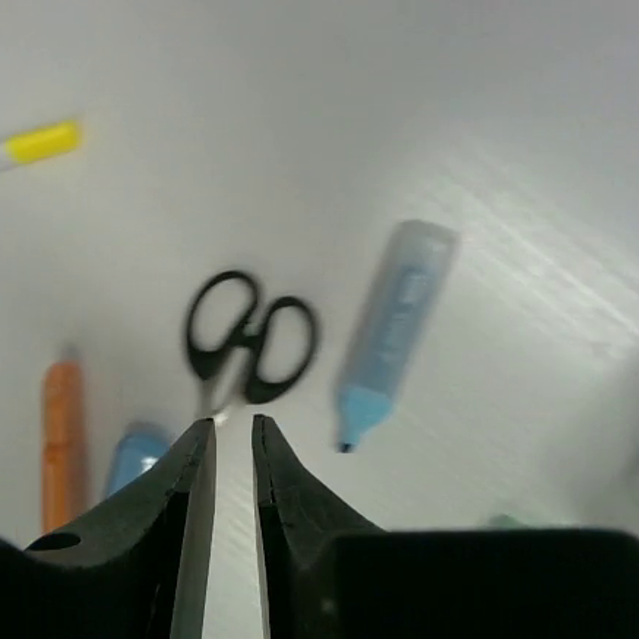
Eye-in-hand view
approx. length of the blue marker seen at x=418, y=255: 10.3 centimetres
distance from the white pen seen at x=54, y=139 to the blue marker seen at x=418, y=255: 16.2 centimetres
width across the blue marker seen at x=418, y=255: 2.4 centimetres
